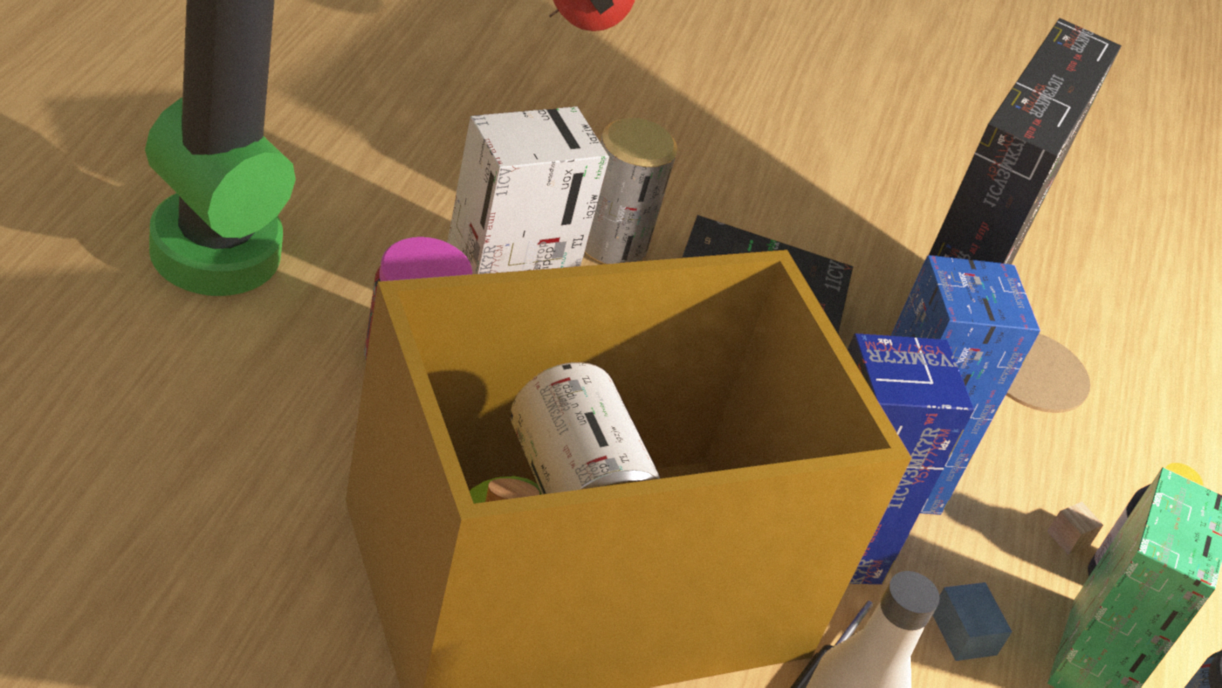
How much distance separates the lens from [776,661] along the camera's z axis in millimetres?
1163

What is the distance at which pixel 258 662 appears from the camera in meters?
1.077

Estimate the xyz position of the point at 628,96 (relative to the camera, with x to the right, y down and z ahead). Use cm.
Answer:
(1.7, -25.2, 164.3)

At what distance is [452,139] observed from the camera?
1531 millimetres

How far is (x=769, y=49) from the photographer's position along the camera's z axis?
1.764 meters

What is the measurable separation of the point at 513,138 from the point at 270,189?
0.648ft

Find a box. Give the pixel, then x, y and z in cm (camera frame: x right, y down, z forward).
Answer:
(1143, 588), at (36.8, 16.8, 111.4)

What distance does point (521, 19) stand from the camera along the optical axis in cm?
170.3

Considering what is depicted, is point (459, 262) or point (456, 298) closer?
point (456, 298)

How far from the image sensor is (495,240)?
1286 millimetres

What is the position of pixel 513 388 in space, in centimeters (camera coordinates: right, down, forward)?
(-6.9, 3.2, 114.8)

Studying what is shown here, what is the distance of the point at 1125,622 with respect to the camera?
1138 millimetres

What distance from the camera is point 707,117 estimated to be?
1.646 m

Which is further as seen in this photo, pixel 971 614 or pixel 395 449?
pixel 971 614

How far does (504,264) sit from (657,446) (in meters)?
0.197

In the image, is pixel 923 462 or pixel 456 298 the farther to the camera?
pixel 923 462

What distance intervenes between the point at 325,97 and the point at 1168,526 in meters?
0.858

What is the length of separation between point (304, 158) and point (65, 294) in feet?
0.893
